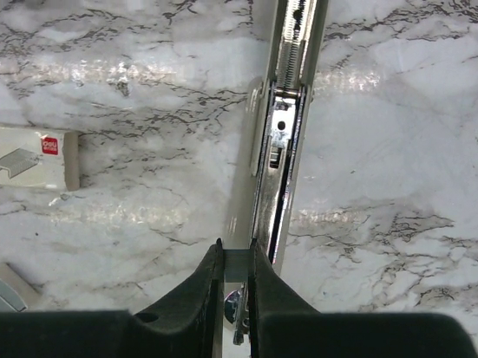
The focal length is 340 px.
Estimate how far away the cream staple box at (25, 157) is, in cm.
17.6
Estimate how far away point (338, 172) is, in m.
0.197
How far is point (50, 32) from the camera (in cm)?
16.8
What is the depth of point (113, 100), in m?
0.178
